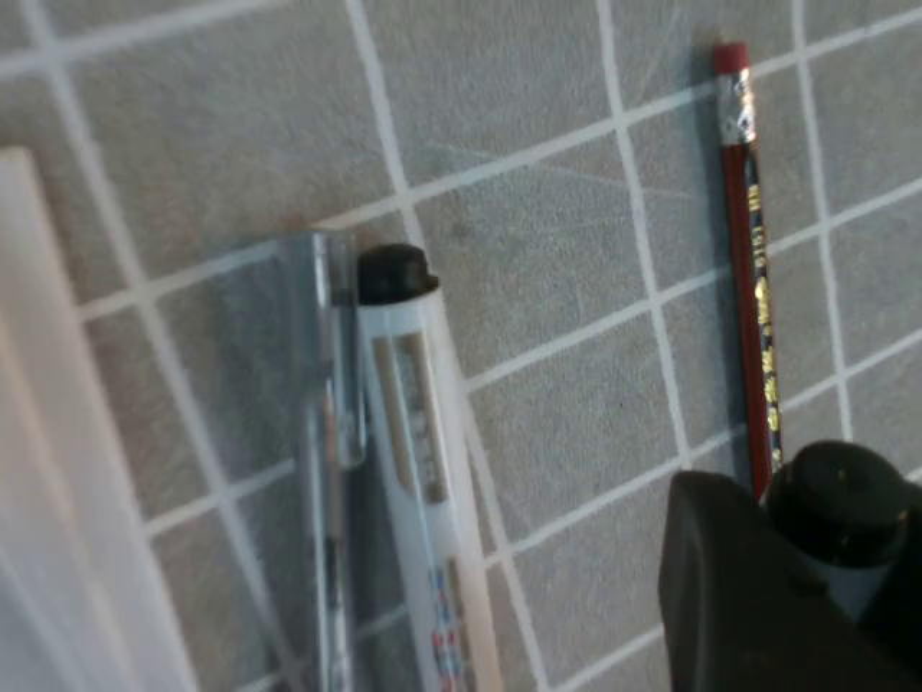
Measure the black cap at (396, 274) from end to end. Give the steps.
Real size ≈ 1.3 cm
Opposite edges: (359, 274), (430, 274)
Apparent size = 430 - 359 = 71 px
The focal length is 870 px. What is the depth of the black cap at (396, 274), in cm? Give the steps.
Distance from the camera = focal length * real size / apparent size = 870 * 1.3 / 71 = 15.9 cm
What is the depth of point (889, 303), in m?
0.231
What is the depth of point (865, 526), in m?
0.102
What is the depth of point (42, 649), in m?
0.160
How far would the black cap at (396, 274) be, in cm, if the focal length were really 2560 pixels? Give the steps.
Distance from the camera = focal length * real size / apparent size = 2560 * 1.3 / 71 = 46.9 cm
